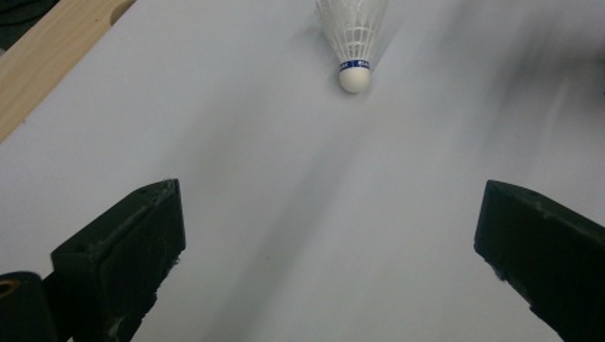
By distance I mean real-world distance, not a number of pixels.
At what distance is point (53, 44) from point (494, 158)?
1.449 ft

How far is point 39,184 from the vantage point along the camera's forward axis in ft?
0.847

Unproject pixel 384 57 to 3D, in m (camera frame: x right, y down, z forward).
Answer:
(0.078, -0.105, 0.287)

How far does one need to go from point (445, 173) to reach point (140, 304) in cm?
24.1

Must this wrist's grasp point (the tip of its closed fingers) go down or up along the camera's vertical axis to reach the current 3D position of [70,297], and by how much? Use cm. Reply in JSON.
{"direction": "down", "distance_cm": 1.7}

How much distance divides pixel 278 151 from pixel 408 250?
128mm

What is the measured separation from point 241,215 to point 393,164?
12.9 cm

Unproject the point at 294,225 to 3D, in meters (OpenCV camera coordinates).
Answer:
(-0.005, 0.043, 0.239)

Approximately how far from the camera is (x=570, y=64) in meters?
0.282

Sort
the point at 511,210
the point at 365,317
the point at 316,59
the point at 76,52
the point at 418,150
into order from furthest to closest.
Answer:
the point at 76,52, the point at 316,59, the point at 418,150, the point at 365,317, the point at 511,210

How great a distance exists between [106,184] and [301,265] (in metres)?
0.175

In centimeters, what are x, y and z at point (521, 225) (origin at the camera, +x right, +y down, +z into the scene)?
(5.3, 1.3, 7.3)

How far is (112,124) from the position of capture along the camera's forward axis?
275 millimetres

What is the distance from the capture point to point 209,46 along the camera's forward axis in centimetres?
29.7

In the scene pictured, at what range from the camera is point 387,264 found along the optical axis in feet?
0.750

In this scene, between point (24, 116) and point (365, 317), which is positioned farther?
point (24, 116)

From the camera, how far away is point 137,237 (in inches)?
2.61

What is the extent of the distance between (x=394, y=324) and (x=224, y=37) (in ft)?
0.944

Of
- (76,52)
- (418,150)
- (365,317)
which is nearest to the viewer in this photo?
(365,317)

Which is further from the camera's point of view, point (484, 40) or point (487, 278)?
point (484, 40)

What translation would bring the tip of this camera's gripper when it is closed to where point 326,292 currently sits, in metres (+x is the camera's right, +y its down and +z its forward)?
(0.007, 0.082, 0.110)

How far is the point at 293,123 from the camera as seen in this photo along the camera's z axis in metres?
0.267

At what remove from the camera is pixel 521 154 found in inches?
10.03

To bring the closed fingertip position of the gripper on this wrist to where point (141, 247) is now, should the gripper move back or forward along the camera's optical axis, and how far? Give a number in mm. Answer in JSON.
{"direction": "back", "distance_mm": 45}

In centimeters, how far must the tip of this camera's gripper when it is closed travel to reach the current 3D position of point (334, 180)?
13.9

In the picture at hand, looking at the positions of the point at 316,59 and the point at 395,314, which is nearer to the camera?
the point at 395,314

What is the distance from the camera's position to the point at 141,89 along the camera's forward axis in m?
0.285
